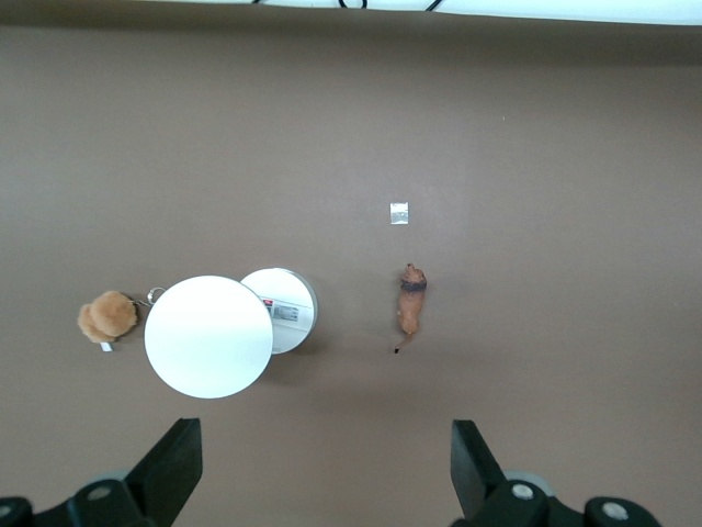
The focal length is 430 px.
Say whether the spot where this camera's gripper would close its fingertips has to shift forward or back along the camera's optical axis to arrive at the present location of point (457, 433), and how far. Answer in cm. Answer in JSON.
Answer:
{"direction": "back", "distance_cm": 2.5}

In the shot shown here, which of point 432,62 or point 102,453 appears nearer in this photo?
point 432,62

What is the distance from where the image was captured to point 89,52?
615 millimetres

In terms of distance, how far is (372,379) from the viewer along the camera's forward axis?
60.7 cm

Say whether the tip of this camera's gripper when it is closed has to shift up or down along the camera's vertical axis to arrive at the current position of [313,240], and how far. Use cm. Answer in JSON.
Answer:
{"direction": "up", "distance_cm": 10.1}

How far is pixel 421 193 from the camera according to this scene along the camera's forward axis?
595mm

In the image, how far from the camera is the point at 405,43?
58.9cm

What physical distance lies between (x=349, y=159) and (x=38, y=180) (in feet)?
1.518

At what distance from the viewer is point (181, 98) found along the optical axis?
0.609 meters

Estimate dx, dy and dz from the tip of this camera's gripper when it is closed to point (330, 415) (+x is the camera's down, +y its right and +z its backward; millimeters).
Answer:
(150, -24, -448)

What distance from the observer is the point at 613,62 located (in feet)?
1.885

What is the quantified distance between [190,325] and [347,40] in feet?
1.465

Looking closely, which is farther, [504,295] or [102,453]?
[102,453]

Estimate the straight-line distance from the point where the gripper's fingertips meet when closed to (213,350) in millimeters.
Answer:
264

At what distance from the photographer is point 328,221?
604 mm

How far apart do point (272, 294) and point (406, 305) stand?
182mm

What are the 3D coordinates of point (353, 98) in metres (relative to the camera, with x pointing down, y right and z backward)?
(-0.239, -0.001, -0.596)

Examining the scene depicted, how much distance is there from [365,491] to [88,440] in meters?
0.423

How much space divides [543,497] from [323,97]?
23.04 inches

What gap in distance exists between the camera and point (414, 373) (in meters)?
0.604

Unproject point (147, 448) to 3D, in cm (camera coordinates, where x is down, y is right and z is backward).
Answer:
(26.9, -30.9, -63.0)

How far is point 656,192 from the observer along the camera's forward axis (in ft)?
1.894

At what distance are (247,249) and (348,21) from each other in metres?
0.352

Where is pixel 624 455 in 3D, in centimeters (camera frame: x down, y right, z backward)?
(26.1, 37.9, -59.0)
